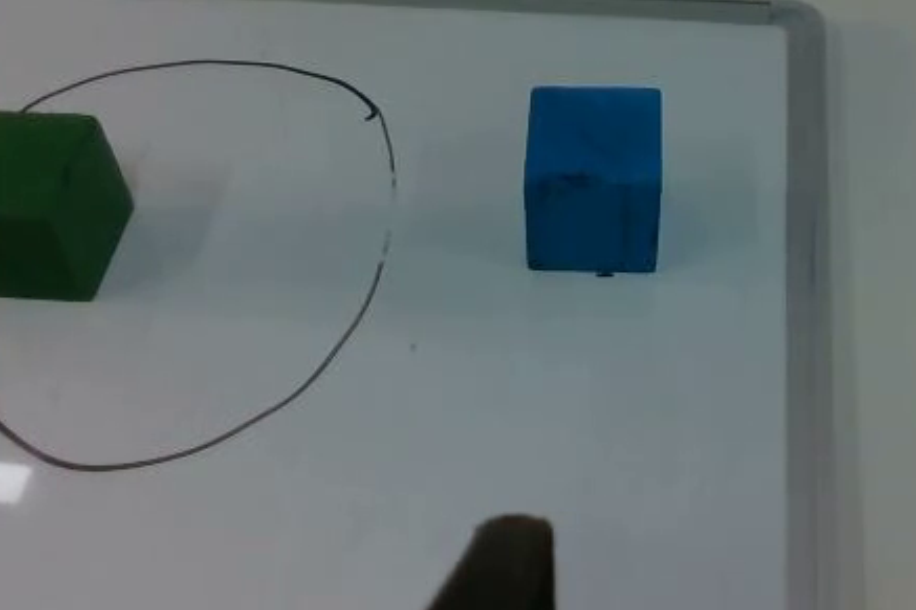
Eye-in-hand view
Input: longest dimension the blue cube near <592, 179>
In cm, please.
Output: approx. 7.0 centimeters
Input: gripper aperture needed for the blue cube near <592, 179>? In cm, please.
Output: approx. 4.8 centimeters
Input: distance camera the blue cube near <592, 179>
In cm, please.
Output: approx. 44.6 centimeters
